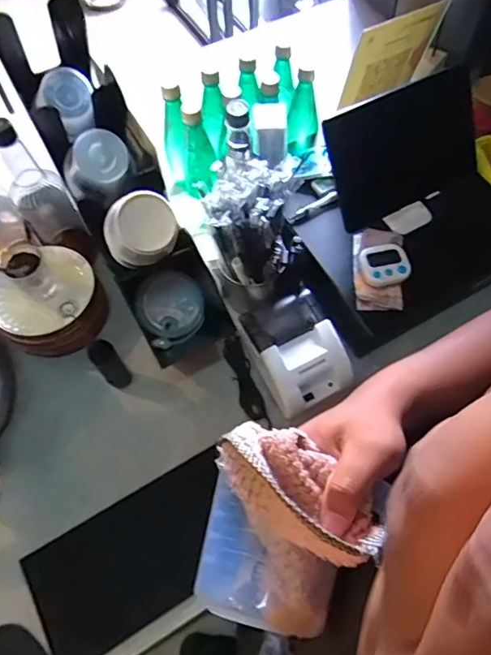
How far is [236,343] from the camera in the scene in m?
0.756

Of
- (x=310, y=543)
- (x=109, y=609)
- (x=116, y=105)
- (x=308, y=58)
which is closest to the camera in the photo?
(x=310, y=543)

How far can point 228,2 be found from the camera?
219.1 cm

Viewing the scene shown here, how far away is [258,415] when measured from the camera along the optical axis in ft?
2.345

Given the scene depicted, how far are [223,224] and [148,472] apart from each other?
0.366m

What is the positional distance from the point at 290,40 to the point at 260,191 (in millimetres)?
798

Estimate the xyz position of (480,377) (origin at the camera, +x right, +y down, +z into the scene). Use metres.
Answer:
(0.198, 0.042, 0.402)

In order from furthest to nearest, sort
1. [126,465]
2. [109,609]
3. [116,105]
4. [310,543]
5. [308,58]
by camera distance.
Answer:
[308,58] > [126,465] > [109,609] > [116,105] > [310,543]

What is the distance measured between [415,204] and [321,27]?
659 millimetres

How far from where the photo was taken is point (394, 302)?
26.37 inches

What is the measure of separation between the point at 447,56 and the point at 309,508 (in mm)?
1060

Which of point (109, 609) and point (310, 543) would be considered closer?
point (310, 543)

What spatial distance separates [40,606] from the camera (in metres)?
0.623

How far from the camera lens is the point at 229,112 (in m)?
0.605

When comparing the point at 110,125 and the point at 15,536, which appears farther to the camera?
the point at 15,536

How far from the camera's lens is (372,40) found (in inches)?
26.13

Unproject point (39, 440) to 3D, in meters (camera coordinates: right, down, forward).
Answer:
(-0.293, 0.161, 0.723)

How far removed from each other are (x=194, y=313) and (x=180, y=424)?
0.172 m

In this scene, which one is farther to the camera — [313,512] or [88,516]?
[88,516]

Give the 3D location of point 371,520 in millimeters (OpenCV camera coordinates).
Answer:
(78, 119, 299)

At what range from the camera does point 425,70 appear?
1012 mm

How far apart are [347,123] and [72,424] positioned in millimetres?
568

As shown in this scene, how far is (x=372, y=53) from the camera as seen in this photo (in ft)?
2.255
